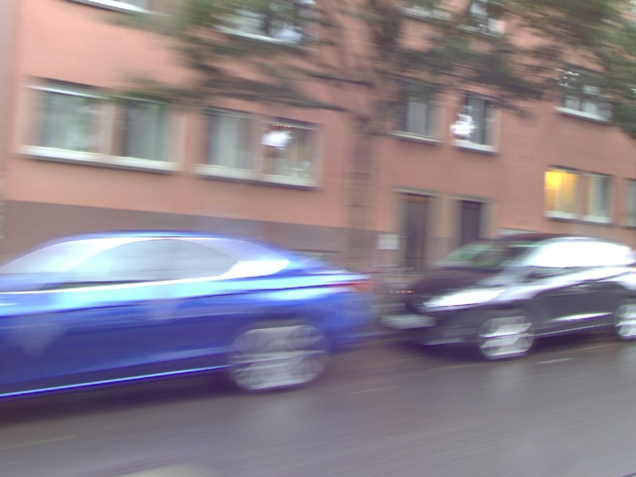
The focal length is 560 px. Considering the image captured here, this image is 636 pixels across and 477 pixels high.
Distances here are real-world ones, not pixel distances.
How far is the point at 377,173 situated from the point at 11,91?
7670 millimetres

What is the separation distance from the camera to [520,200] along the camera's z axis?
15.2 m

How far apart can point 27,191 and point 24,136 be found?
976mm

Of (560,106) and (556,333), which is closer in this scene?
(556,333)

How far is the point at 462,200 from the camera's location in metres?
14.5

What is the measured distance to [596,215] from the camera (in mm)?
16705

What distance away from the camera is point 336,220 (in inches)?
505

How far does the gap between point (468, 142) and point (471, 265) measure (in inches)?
316

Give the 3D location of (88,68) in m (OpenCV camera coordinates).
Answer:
(-4.32, -3.08, 10.54)

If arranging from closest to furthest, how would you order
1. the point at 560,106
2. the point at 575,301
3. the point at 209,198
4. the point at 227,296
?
1. the point at 227,296
2. the point at 575,301
3. the point at 209,198
4. the point at 560,106

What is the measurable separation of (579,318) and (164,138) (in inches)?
332

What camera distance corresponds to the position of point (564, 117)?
52.2ft

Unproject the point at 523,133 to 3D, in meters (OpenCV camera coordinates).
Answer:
(5.62, -2.77, 15.25)

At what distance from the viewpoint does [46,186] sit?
33.7 feet

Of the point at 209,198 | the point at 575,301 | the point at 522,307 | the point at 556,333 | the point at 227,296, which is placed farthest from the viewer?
the point at 209,198

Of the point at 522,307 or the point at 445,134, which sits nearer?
the point at 522,307

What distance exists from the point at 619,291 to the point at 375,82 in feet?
14.8

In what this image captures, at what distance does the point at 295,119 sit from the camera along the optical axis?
12455 mm

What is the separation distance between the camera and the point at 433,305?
6685 mm

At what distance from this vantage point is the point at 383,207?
13.4 m

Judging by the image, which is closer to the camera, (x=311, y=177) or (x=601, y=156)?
(x=311, y=177)

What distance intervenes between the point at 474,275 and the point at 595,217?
11.5m

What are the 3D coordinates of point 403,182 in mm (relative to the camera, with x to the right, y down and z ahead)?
(2057, -1290, 13502)
